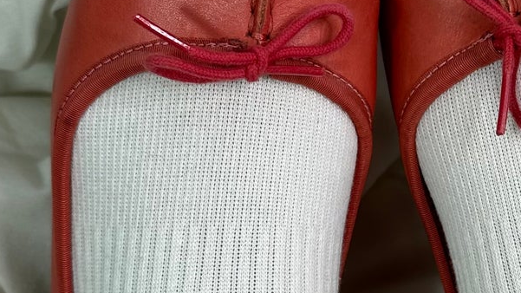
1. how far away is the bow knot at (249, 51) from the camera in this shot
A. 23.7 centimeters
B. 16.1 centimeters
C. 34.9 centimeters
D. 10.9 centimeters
C.
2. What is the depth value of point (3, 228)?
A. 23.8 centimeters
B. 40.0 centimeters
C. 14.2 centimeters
B.
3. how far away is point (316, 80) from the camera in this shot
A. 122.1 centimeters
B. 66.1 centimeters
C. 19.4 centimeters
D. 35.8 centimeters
D.
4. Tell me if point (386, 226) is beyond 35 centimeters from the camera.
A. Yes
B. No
A.
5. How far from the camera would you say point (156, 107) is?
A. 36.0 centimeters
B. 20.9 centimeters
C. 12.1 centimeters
A.
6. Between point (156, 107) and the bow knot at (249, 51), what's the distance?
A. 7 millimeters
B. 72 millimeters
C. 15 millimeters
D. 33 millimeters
D.
